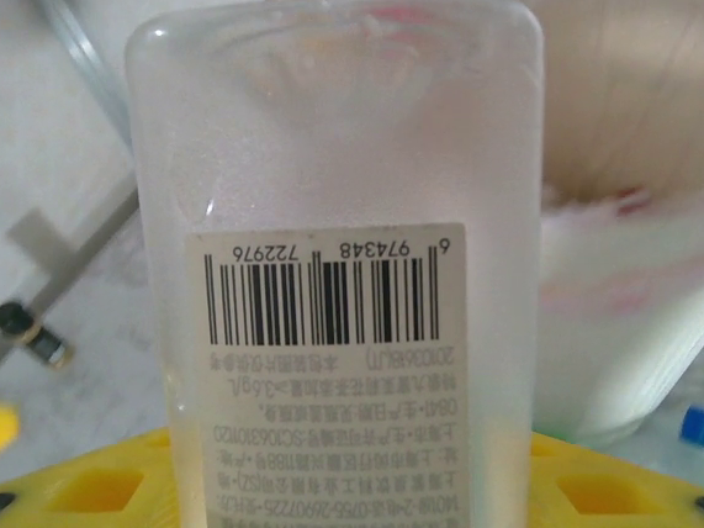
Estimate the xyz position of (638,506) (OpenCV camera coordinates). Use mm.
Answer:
(38, 32, 64)

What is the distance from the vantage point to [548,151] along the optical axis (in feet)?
1.502

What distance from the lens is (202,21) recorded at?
63 millimetres

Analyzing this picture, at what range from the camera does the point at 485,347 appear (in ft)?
0.213

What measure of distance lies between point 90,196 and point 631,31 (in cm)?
81.1

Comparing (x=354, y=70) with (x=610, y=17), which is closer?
(x=354, y=70)

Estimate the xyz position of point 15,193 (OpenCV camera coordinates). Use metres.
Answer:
(-0.497, -0.105, 0.711)

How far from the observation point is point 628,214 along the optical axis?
8.04 inches

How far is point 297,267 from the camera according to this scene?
61 mm

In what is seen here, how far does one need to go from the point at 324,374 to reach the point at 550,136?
0.450 m

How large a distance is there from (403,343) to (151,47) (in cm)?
5.1

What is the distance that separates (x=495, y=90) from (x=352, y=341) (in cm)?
3.7

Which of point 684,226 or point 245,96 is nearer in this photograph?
point 245,96

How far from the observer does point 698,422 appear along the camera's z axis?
0.386m

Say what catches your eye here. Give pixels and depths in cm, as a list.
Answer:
- frosted plastic bottle [329, 207]: 6.3 cm

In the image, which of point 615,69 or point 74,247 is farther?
point 74,247

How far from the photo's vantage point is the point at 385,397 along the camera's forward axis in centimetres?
6.2

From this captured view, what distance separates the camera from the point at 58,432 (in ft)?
1.838
